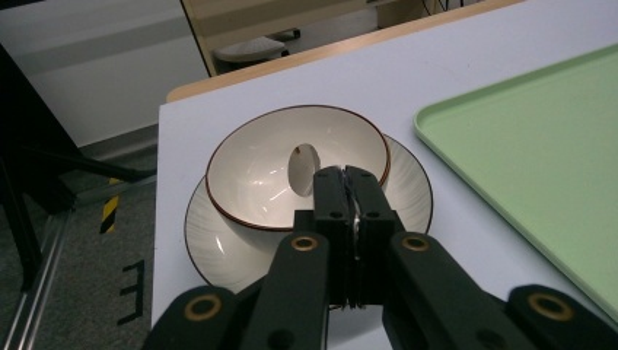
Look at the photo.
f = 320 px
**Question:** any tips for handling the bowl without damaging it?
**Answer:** Grip it gently by the rim and lift it slowly, since it looks like ceramic and could chip.

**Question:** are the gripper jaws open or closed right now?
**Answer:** Closed, or very nearly

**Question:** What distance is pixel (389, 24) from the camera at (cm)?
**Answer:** 189.8 cm

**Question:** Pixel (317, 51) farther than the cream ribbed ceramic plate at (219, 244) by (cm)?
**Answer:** 31.0 cm

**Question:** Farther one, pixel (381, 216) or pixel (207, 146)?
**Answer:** pixel (207, 146)

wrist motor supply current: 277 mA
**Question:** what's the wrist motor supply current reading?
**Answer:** The wrist motor supply current is 277 mA.

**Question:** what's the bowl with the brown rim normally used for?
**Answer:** It's normally used for serving or eating food such as soup or cereal.

